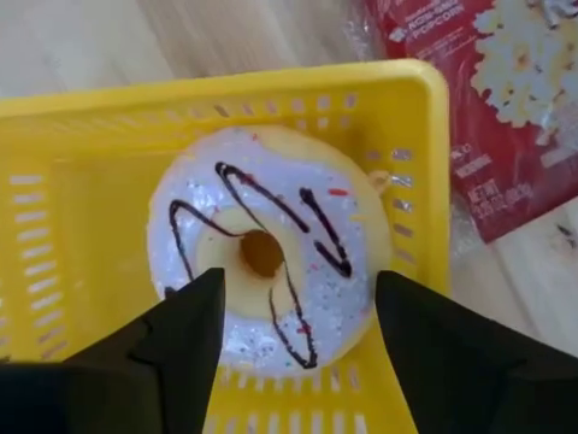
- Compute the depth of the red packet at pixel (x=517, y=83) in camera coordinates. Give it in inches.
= 5.1
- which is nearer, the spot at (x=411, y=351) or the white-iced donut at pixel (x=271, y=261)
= spot at (x=411, y=351)
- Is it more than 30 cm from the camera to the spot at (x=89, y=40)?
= No
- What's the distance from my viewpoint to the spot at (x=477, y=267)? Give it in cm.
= 15.4
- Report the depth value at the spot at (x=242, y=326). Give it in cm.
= 12.3
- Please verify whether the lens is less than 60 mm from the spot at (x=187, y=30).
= No
